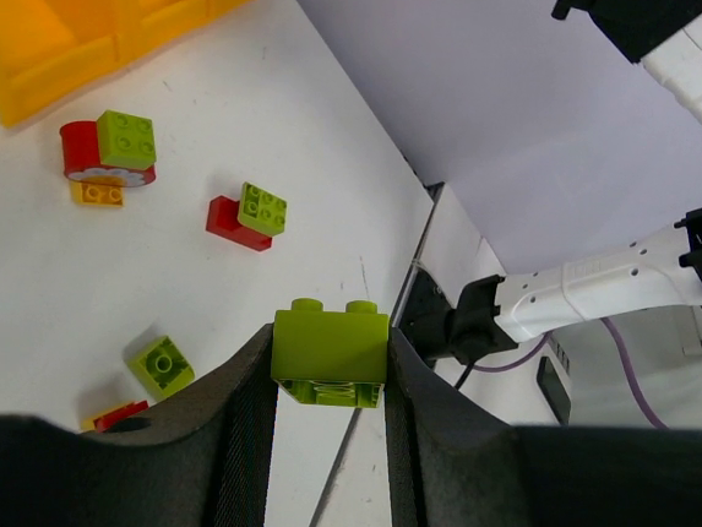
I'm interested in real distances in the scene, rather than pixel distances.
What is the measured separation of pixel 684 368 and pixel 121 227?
1148 mm

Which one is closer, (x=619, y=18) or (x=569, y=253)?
(x=619, y=18)

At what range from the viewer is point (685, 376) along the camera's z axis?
3.452ft

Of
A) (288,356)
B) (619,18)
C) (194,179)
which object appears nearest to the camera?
(288,356)

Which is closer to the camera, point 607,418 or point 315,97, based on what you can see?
point 315,97

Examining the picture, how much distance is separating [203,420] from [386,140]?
67.8 centimetres

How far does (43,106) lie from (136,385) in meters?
0.21

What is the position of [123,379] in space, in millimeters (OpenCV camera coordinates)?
(-174, 88, 362)

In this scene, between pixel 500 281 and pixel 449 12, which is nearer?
pixel 500 281

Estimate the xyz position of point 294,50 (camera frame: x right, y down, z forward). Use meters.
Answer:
(-0.070, -0.265, 0.603)

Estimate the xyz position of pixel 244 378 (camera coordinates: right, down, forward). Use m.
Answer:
(-0.022, 0.024, 0.099)

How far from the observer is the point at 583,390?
45.87 inches

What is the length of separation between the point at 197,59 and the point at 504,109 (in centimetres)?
41.7

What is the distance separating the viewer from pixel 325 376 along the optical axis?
12.6 centimetres

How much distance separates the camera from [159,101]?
0.44 meters

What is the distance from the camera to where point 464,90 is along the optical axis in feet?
2.21

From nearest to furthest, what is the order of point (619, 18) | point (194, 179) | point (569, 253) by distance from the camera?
point (619, 18)
point (194, 179)
point (569, 253)

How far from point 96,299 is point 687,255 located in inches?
18.72

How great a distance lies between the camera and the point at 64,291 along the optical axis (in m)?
0.34

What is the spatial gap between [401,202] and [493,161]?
16.4cm

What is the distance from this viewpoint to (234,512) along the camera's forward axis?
0.278 feet

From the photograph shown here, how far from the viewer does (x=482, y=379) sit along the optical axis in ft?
2.54

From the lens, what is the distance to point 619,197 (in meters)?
0.72
